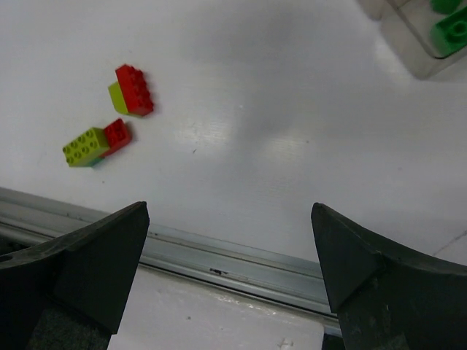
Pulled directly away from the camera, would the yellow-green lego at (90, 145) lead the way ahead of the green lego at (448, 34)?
Yes

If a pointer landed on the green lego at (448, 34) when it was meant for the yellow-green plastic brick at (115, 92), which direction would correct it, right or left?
Left

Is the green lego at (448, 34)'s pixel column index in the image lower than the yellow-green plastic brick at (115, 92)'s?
No

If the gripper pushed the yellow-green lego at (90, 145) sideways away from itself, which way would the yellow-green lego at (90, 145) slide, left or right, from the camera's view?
Left

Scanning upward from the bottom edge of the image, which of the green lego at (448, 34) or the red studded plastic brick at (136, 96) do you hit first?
The red studded plastic brick

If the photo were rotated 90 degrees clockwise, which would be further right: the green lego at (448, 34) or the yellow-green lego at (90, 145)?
The green lego

